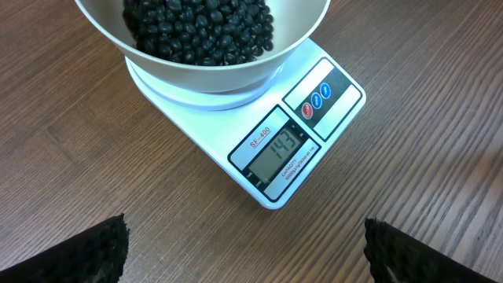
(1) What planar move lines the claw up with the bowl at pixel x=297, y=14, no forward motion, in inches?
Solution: 1.5 in to the right; 2.9 in up
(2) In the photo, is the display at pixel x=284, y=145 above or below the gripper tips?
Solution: above
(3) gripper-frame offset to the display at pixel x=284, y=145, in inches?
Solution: 1.1 in to the right; 1.1 in down; 5.1 in forward
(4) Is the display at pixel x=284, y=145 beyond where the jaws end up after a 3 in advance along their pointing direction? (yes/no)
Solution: yes
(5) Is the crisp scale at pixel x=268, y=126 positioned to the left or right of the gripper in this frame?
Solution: right
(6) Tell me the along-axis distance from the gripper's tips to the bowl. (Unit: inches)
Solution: 6.3 in
